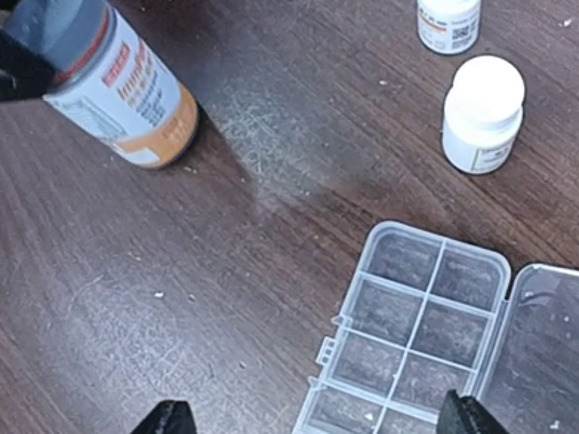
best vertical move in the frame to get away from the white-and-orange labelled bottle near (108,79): down
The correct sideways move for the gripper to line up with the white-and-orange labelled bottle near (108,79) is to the left.
